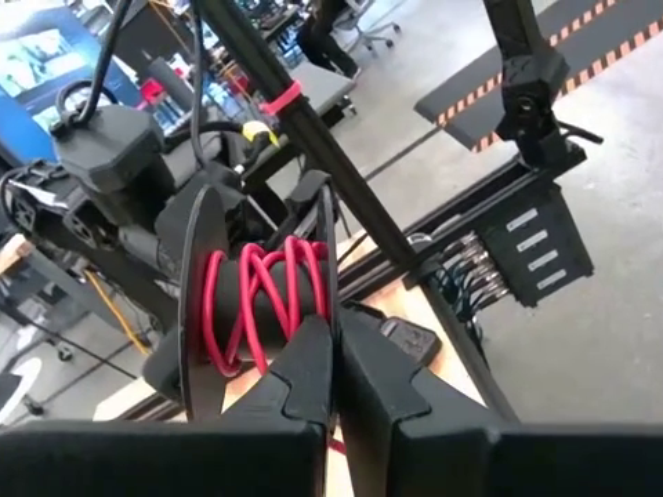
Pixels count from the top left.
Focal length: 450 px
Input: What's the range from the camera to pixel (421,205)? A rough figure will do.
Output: About 2.2 m from the camera.
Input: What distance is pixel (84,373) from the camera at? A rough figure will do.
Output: Looks like 3.3 m.
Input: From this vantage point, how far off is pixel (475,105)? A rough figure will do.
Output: 2.6 m or so.
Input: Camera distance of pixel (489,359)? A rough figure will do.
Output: Approximately 1.4 m.
